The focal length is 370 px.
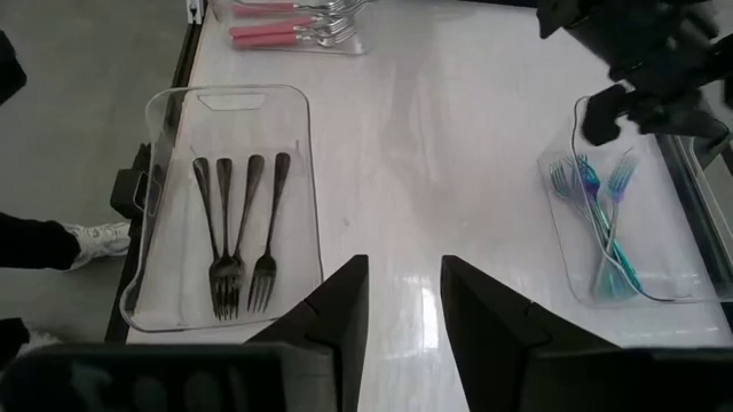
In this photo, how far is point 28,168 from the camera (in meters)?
1.36

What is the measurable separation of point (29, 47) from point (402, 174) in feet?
6.37

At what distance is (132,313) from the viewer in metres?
0.40

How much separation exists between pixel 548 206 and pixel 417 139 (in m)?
0.20

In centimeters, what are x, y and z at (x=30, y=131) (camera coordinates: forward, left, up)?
(142.0, 131.5, 29.9)

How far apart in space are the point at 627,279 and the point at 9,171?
6.176 feet

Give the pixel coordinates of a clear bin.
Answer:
[172,115]

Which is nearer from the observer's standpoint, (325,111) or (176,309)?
(176,309)

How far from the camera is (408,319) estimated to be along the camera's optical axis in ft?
1.40

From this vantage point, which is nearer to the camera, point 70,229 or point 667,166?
point 667,166

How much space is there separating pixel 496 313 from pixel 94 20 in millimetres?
2226

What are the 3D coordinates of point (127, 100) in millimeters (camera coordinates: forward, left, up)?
(1520, 1004, 447)

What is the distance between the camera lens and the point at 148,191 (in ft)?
1.39

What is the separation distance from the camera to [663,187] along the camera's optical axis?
1.801 ft

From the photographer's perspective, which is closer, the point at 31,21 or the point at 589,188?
the point at 589,188

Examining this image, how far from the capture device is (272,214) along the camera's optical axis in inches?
18.09

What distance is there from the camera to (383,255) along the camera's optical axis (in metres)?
0.46

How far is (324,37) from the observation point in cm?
59.0
